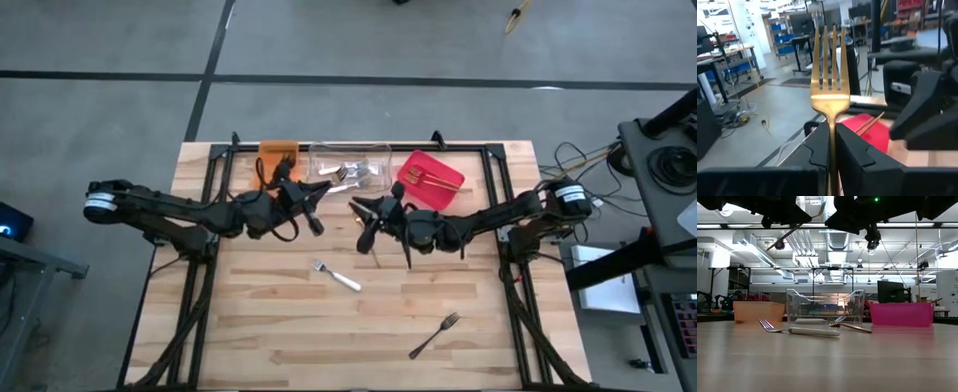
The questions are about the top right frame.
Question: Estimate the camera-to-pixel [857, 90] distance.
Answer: 201 centimetres.

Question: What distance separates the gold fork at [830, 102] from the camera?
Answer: 11 centimetres.

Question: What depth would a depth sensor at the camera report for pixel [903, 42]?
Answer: 98 centimetres.

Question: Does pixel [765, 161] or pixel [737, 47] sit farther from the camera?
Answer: Pixel [737, 47].

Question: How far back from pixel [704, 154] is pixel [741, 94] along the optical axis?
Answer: 187 centimetres.

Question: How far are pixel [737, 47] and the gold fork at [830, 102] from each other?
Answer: 483 centimetres.

